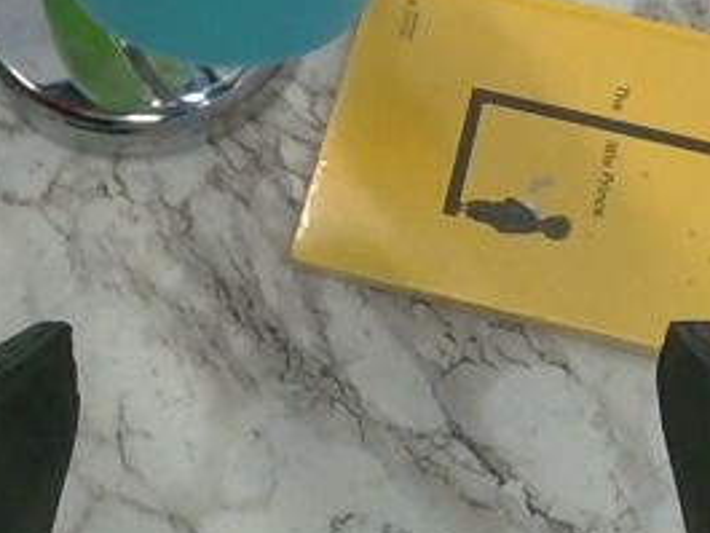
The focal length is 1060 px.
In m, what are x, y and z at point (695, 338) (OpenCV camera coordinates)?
(0.044, 0.009, 0.135)

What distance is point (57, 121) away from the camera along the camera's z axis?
0.44 m

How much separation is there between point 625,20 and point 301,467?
23.7 centimetres

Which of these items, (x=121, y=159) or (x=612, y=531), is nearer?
(x=612, y=531)

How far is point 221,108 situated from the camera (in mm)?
441

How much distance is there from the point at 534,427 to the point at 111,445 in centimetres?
16.1

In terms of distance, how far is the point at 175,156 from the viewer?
0.45 metres

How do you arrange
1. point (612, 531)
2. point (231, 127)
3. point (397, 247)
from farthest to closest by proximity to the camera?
point (231, 127), point (397, 247), point (612, 531)

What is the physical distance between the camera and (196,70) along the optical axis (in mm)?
439

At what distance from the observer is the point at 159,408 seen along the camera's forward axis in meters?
0.41

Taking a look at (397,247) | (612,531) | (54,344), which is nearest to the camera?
(54,344)

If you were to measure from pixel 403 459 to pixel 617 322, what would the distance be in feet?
0.33

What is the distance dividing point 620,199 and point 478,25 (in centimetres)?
9.9

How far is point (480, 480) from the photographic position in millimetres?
403

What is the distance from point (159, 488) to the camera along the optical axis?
40.2 cm

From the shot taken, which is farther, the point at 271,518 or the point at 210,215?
the point at 210,215

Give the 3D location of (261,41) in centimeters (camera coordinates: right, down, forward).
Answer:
(-2.3, -5.5, 25.8)

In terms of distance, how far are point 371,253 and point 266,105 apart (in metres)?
0.09

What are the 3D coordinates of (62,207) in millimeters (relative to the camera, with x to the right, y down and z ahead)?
(-120, -25, 440)

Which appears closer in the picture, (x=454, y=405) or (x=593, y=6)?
(x=454, y=405)

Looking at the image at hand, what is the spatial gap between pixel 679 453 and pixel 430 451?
27.1 centimetres

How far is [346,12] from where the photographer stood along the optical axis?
27.0cm

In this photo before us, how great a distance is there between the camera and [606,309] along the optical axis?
413 millimetres
